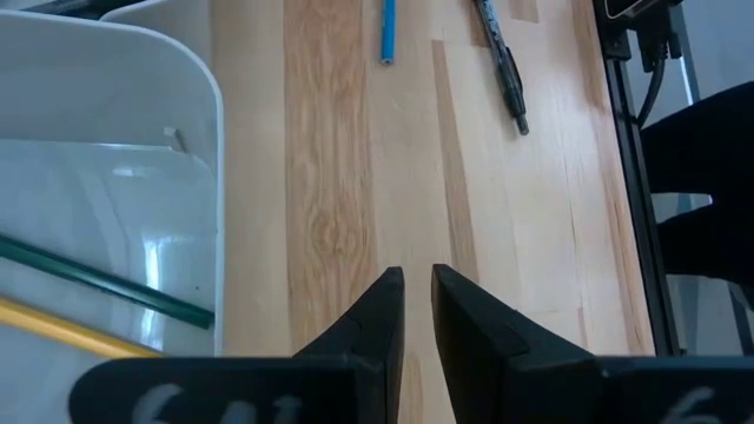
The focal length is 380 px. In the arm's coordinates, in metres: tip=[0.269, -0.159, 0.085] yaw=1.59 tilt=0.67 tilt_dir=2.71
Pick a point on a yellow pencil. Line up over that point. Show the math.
Yellow pencil: pixel (21, 317)
Spot straight below the gripper: (342, 296)
Gap right in the picture ≈ -0.127 m
Gap up in the picture ≈ -0.011 m
Picture right, in the arm's axes = (cos(yaw), sin(yaw)) = (cos(1.59), sin(1.59)) = (-0.019, 1.000)
Picture up, in the arm's axes = (-sin(yaw), cos(yaw)) = (-1.000, -0.019)
Move = gap right × picture right + gap up × picture up = -0.127 × (-0.019, 1.000) + (-0.011) × (-1.000, -0.019) = (0.013, -0.127) m
Goal = tip + move = (0.269, -0.159) + (0.013, -0.127) = (0.282, -0.286) m
Distance to move = √(0.013² + (-0.127)²) = 0.128 m
Already lined up (within 0.02 m)? 0.128 ≥ 0.02, so no
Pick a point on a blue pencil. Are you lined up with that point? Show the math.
Blue pencil: pixel (389, 27)
Spot straight below the gripper: (342, 296)
Gap right in the picture ≈ 0.022 m
Gap up in the picture ≈ 0.157 m
Picture right, in the arm's axes = (cos(yaw), sin(yaw)) = (cos(1.59), sin(1.59)) = (-0.019, 1.000)
Picture up, in the arm's axes = (-sin(yaw), cos(yaw)) = (-1.000, -0.019)
Move = gap right × picture right + gap up × picture up = 0.022 × (-0.019, 1.000) + 0.157 × (-1.000, -0.019) = (-0.157, 0.019) m
Goal = tip + move = (0.269, -0.159) + (-0.157, 0.019) = (0.112, -0.140) m
Distance to move = √((-0.157)² + 0.019²) = 0.158 m
Lined up (within 0.02 m)? 0.158 ≥ 0.02, so no
